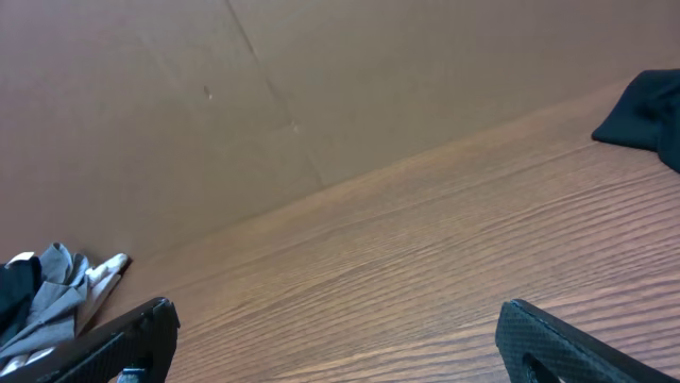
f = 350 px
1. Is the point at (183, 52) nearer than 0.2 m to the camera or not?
No
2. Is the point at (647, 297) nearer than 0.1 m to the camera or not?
No
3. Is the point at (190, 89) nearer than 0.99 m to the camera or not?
Yes
